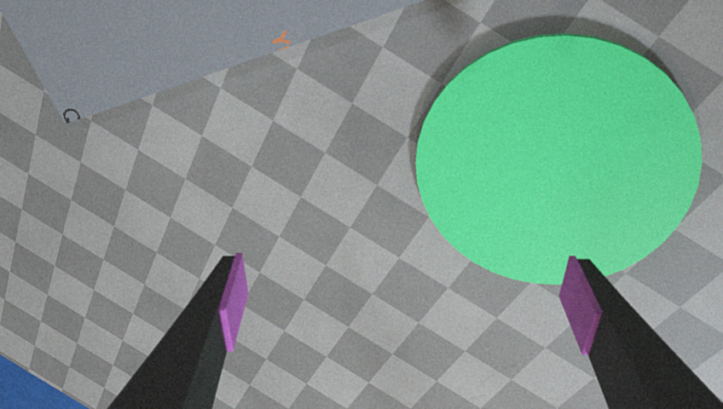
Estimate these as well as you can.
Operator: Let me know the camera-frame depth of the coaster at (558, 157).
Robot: Depth: 18.6 cm.
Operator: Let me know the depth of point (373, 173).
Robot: Depth: 21.2 cm.
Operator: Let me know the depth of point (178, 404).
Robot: Depth: 11.1 cm.
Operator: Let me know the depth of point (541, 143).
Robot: Depth: 18.5 cm.
